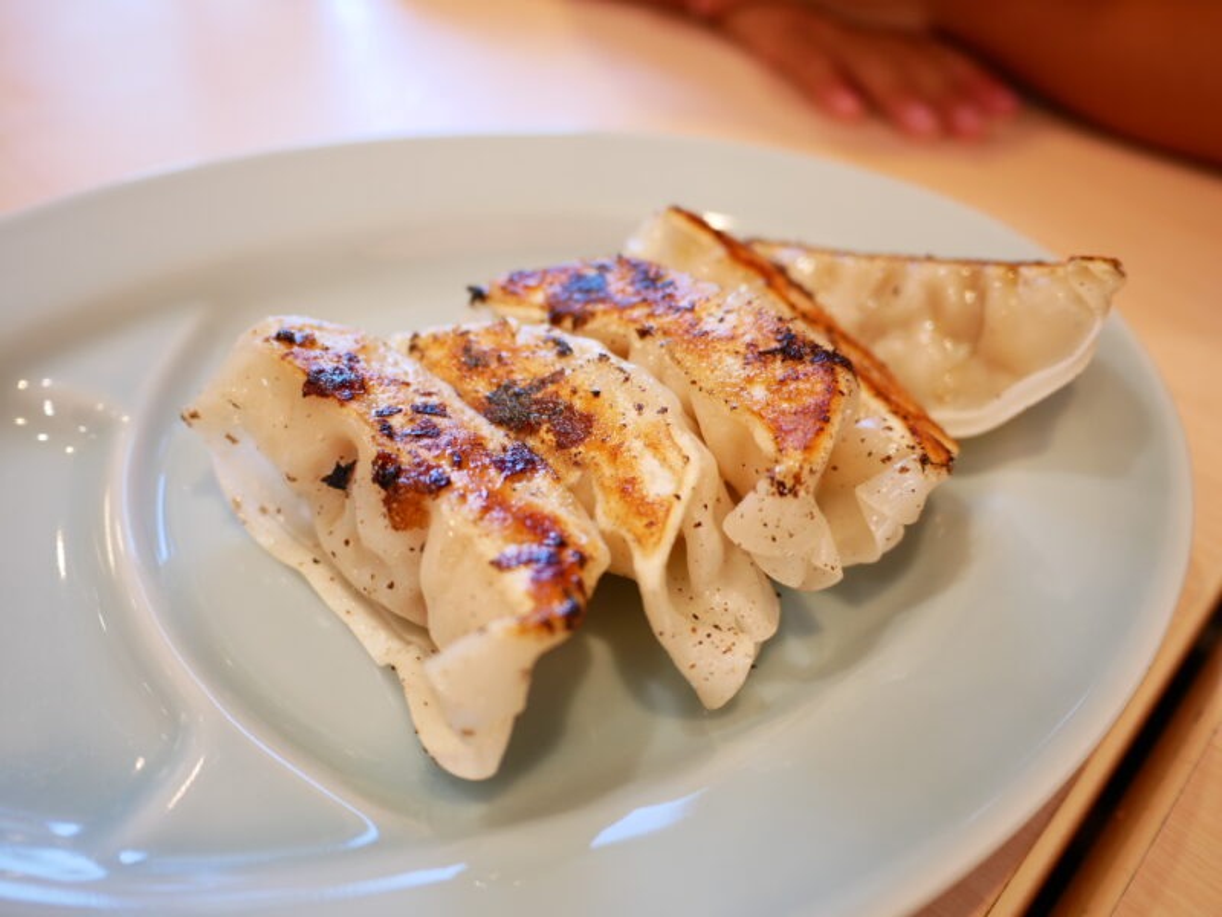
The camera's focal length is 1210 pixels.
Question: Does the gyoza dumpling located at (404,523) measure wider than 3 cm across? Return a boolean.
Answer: True

